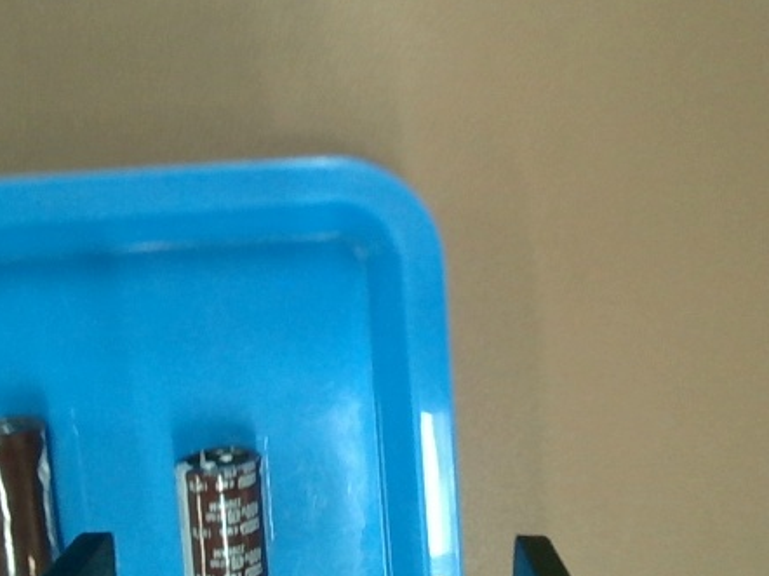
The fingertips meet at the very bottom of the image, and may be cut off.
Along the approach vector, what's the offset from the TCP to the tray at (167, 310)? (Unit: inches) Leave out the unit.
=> 3
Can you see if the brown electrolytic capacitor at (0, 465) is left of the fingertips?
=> yes
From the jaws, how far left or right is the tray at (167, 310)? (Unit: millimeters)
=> left by 58
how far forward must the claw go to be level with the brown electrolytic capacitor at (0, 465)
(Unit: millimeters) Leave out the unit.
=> 55
